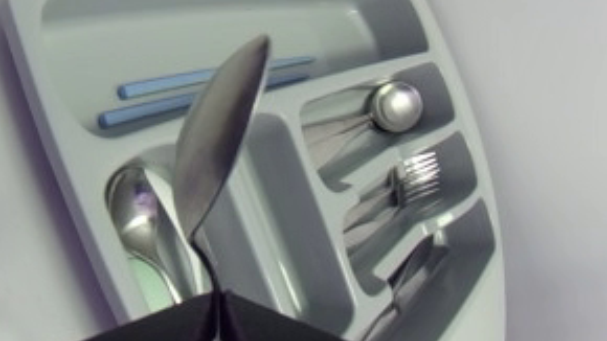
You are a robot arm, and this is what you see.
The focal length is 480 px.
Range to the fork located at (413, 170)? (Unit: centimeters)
41.3
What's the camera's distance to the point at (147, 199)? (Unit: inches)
8.0
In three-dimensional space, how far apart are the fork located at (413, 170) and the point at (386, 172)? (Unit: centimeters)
3.5
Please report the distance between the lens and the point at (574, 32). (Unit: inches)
22.2
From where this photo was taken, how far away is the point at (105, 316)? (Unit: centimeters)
19.0
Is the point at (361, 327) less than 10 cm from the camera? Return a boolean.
false
